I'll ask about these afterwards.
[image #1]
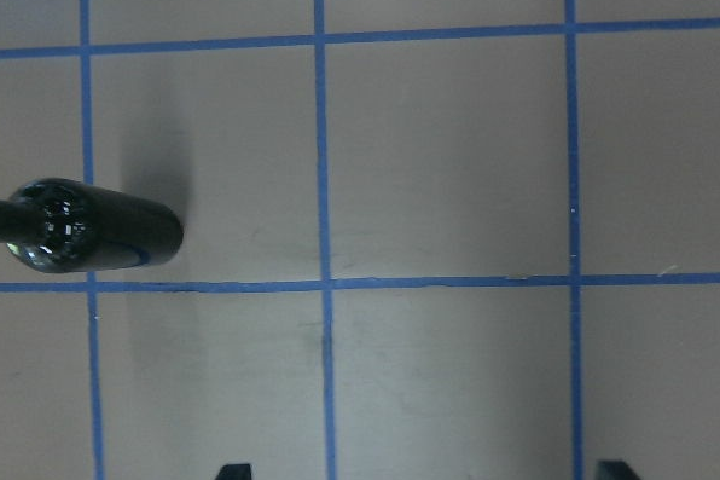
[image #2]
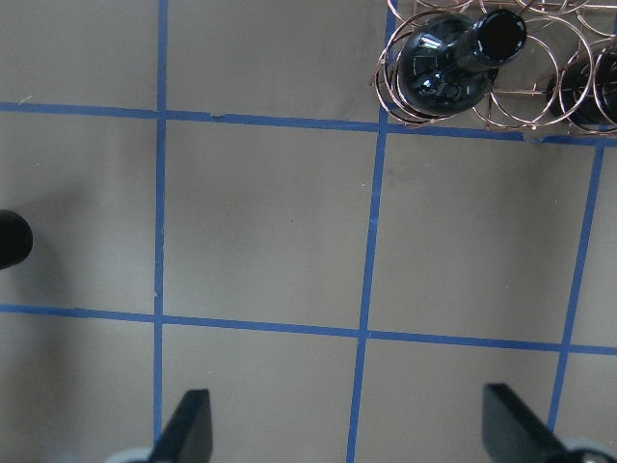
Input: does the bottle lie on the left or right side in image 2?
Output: right
